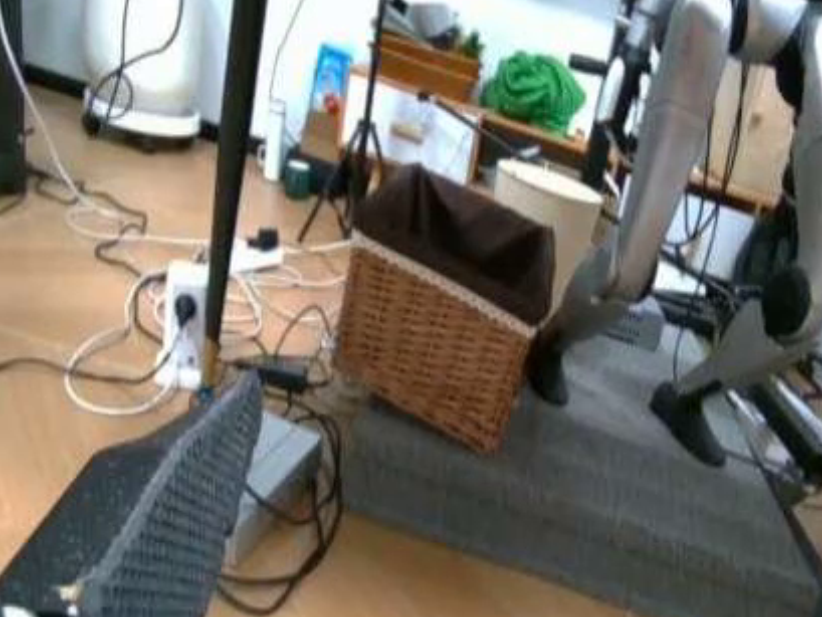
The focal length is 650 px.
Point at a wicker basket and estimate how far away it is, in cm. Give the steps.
Location: (431, 346)
Edges: (344, 301), (516, 393)
Apparent size = sqrt((516 - 344)**2 + (393 - 301)**2) = 195 px
True size ~ 29.3 cm
Distance from the camera = focal length * true size / apparent size = 650 * 29.3 / 195 = 97.7 cm
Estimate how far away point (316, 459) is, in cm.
109.8
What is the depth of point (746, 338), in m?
1.182
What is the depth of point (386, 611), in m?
0.912
